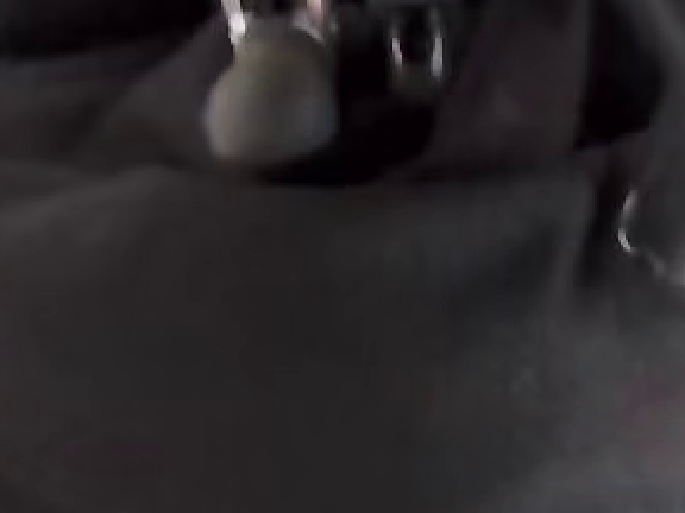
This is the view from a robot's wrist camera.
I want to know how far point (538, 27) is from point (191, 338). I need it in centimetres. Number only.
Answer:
7
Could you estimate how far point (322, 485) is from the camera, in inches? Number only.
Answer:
4
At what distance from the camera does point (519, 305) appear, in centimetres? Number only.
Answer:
10
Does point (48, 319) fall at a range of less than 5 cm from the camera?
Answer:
nope
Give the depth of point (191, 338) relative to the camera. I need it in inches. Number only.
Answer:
4
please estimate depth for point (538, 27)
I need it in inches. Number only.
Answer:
4
